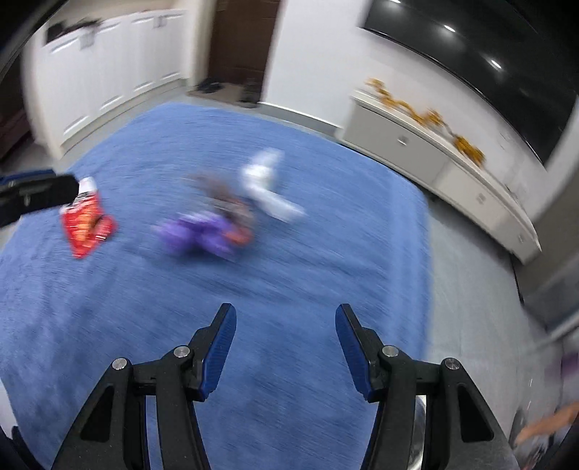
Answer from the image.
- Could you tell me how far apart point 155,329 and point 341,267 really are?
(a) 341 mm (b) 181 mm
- b
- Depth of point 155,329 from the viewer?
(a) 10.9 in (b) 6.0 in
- b
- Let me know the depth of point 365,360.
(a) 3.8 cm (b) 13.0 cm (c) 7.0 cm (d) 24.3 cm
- c
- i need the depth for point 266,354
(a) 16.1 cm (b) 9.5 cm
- a
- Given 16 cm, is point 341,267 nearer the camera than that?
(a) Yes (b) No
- b
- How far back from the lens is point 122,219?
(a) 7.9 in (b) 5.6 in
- a
